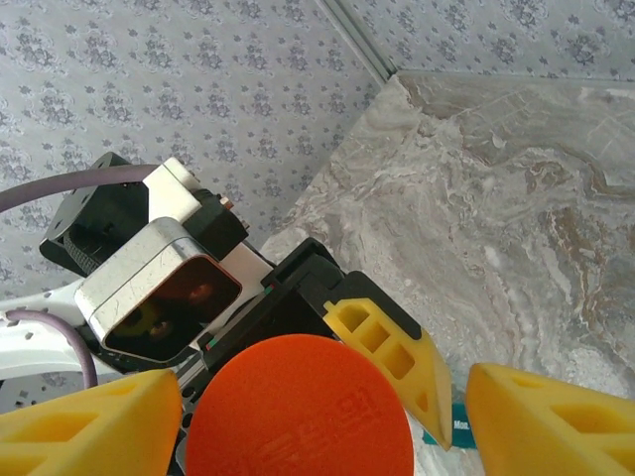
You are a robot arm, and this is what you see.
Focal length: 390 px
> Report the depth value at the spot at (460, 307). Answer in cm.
around 46.1 cm
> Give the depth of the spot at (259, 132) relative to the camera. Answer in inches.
around 31.0 in
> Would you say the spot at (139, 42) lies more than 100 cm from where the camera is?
no
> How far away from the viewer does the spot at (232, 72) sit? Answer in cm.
around 72.0 cm
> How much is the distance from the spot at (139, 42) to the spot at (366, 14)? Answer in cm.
around 41.6 cm
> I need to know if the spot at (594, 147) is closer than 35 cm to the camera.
no
